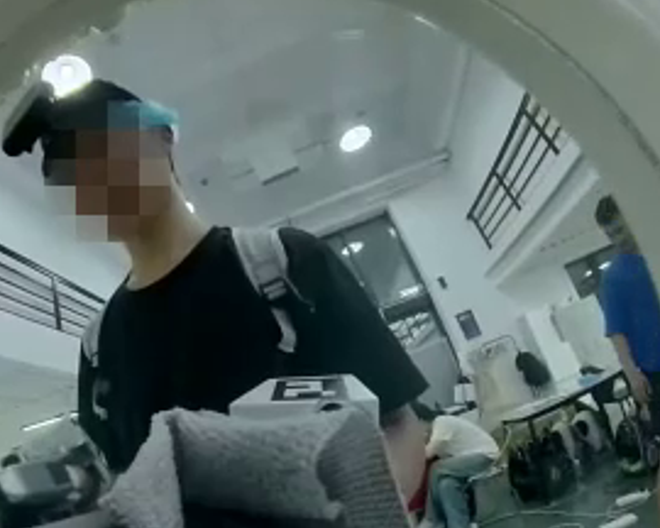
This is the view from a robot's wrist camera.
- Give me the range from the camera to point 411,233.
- 6161 millimetres
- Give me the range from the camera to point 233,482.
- 87 millimetres
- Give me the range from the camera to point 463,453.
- 2668 millimetres
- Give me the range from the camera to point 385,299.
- 6080 millimetres
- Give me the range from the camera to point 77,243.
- 3998 millimetres
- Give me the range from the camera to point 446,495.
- 2564 millimetres
